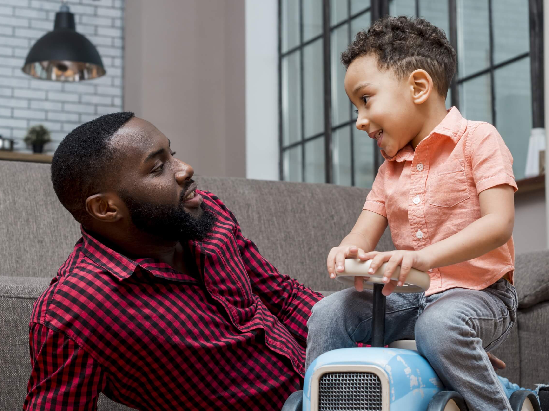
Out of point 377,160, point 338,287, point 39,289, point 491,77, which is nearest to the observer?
point 39,289

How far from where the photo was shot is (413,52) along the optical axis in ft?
3.97

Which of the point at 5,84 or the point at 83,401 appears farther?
the point at 5,84

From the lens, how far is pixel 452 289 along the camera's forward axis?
3.91 feet

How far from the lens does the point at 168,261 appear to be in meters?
1.41

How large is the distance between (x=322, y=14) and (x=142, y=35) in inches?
54.0

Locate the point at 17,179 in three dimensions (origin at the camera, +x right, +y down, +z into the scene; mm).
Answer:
(-750, -75, 2093)

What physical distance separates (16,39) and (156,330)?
16.2 ft

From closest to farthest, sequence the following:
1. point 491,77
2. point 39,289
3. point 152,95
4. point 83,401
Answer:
1. point 83,401
2. point 39,289
3. point 491,77
4. point 152,95

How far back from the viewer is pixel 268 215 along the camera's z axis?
2.32 m

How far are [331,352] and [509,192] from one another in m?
0.38

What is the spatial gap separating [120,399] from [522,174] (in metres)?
2.55

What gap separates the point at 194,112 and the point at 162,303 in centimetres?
434

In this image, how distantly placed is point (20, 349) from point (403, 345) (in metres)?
0.82

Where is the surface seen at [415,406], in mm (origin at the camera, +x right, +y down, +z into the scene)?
(200, 285, 1003)

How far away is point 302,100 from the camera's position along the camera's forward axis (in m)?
5.29

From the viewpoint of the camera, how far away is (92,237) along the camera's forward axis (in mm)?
1319

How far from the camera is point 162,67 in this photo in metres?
5.45

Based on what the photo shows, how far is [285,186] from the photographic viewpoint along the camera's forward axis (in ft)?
7.94

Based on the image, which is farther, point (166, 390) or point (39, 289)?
point (39, 289)

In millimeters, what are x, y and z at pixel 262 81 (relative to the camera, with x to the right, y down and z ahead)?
(-91, -941, 5405)

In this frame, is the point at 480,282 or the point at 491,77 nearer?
the point at 480,282

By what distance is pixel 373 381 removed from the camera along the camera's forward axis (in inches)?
39.1
